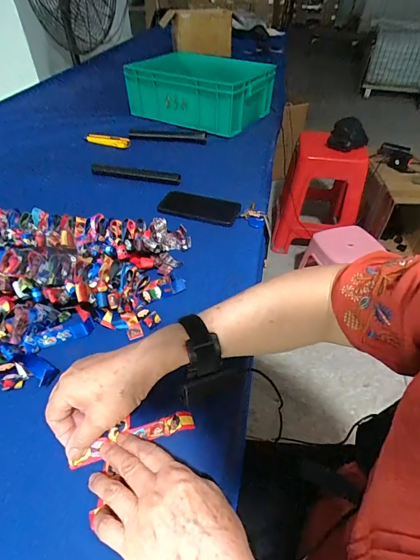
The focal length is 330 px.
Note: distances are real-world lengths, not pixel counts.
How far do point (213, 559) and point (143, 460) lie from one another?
0.10 meters

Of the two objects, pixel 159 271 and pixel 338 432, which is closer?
pixel 159 271

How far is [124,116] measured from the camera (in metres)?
1.06

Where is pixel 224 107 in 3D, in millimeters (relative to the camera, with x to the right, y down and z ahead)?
(41, -474, 898)

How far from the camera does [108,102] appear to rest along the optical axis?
3.632 feet

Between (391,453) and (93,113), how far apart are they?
3.969 feet

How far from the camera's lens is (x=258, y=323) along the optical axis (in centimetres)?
34.9

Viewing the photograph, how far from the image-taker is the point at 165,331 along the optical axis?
1.143ft

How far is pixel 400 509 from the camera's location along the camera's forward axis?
0.22m

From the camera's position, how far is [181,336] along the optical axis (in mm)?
338

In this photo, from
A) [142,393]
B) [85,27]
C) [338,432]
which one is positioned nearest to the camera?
[142,393]

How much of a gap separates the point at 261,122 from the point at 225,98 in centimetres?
23.1

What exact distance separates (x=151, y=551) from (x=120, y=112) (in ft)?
3.72

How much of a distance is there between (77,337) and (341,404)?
1015mm

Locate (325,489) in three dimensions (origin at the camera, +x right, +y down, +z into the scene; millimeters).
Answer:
(132, 240, 373)

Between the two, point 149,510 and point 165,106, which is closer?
point 149,510

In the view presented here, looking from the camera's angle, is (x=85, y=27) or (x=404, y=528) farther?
(x=85, y=27)

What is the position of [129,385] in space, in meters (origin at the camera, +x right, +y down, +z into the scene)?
(-0.077, 0.101, 0.314)

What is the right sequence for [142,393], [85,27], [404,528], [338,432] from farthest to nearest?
[85,27] → [338,432] → [142,393] → [404,528]

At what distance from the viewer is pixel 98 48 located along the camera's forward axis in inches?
65.78

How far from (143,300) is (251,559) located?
333 mm

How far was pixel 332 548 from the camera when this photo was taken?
333mm

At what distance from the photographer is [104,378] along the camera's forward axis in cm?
31.9
